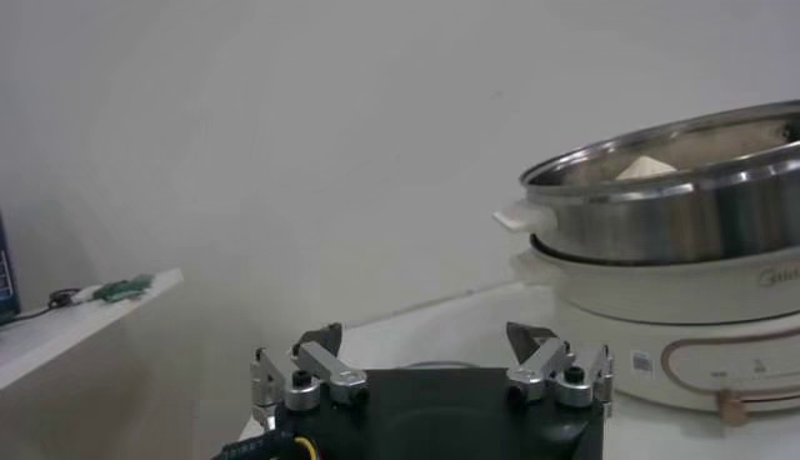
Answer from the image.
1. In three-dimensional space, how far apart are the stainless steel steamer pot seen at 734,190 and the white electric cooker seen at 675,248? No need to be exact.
around 55 mm
